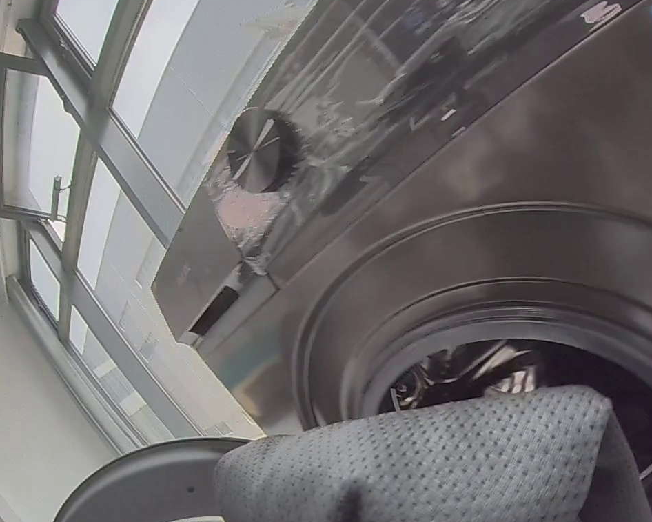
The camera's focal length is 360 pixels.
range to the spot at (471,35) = 6.2 in.
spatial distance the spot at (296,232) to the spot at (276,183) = 1.6 in.
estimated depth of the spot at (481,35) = 6.1 in.
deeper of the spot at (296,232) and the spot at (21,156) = The spot at (21,156).
